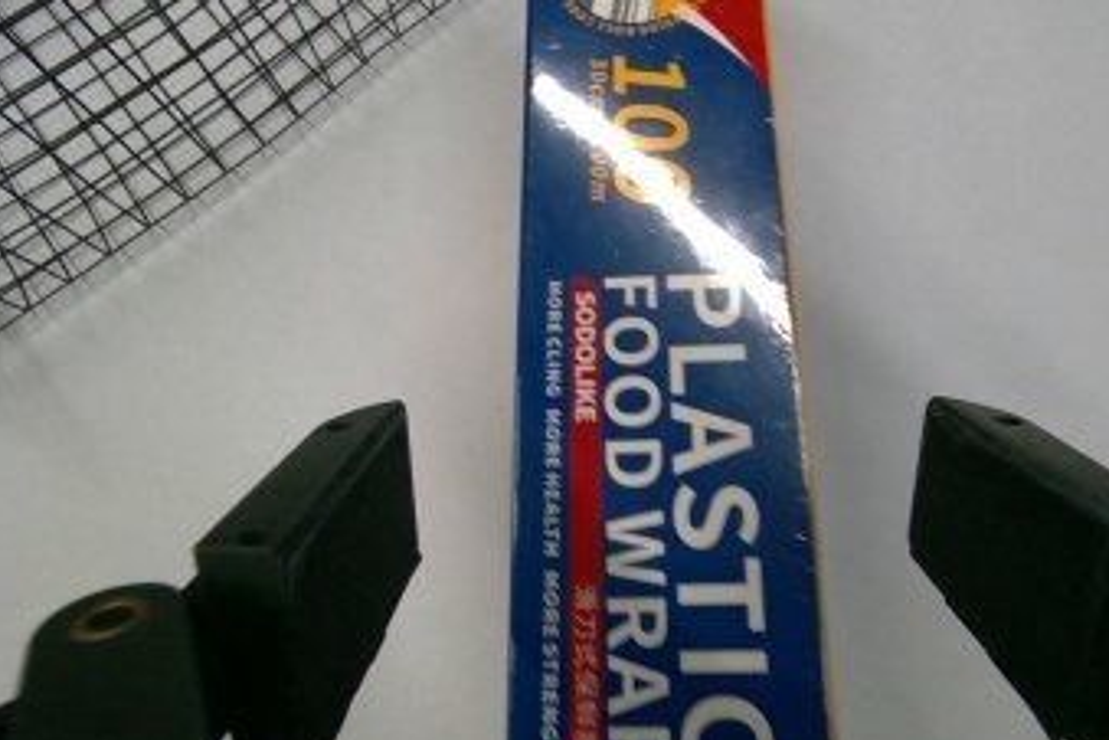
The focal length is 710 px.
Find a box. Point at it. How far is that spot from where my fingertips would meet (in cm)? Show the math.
Where the fingertips would meet: pixel (660, 434), depth ≈ 11.2 cm
Box: pixel (665, 407), depth ≈ 12.5 cm
Ahead = object depth − fingertip depth = 12.5 − 11.2 = 1.3 cm
Right of the fingertips ≈ 0.2 cm
Down from the fingertips ≈ -0.4 cm
Straight-line distance = √(ahead² + right² + down²) = √(1.3² + 0.2² + (-0.4)²) = 1.4 cm
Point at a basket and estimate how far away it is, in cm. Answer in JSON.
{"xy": [109, 132], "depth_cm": 20.7}
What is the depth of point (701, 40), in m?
0.150
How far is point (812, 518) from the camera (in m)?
0.119
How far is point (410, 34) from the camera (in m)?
0.222
